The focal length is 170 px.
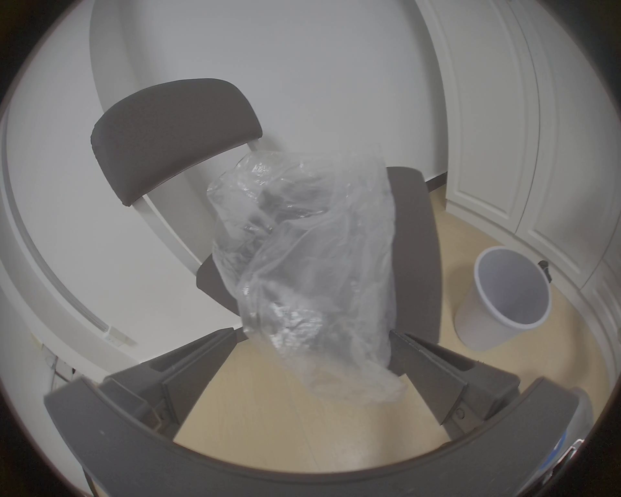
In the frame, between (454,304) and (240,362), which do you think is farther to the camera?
(240,362)

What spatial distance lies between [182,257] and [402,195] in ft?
1.314

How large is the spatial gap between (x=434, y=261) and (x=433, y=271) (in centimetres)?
1.3

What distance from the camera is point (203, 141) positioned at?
26.9 cm

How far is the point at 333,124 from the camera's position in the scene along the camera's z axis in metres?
0.563

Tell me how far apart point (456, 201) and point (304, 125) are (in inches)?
31.70

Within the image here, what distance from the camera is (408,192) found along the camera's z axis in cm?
23.5

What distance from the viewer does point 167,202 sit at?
1.106 feet

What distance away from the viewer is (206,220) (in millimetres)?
551

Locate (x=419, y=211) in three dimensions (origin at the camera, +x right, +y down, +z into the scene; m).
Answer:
(0.146, -0.049, 0.194)

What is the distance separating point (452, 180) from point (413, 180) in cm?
66.0

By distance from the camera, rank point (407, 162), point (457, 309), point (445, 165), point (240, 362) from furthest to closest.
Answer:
point (445, 165), point (407, 162), point (240, 362), point (457, 309)

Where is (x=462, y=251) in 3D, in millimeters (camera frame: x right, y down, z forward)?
(665, 10, 568)

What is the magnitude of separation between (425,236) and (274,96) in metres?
0.643

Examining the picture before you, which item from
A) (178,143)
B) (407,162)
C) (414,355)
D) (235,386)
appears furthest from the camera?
(407,162)

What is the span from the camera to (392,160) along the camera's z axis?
726 millimetres

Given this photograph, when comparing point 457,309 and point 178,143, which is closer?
point 178,143

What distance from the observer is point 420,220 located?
0.595 ft

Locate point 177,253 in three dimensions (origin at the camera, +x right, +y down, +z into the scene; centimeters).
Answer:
(-24.8, 0.8, 26.2)

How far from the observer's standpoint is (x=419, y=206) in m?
0.202

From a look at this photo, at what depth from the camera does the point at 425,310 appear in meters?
0.108

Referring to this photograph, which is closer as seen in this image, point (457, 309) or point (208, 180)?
point (457, 309)

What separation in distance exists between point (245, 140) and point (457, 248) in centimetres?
89.4
